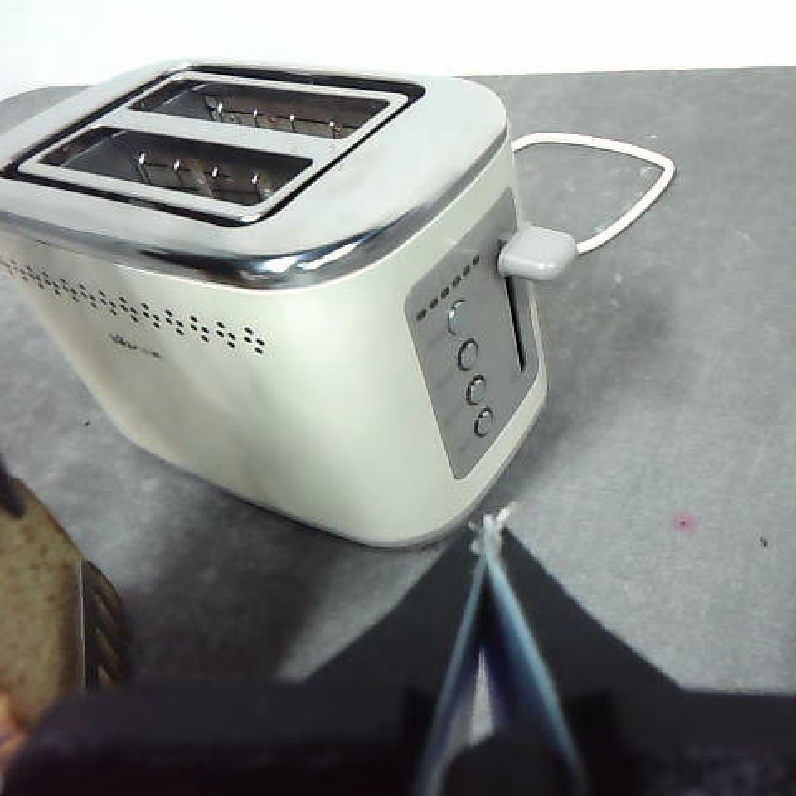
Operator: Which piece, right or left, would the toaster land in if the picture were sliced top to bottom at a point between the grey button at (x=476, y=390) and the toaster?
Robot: left
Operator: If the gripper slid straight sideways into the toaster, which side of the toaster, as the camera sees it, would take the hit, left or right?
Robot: right
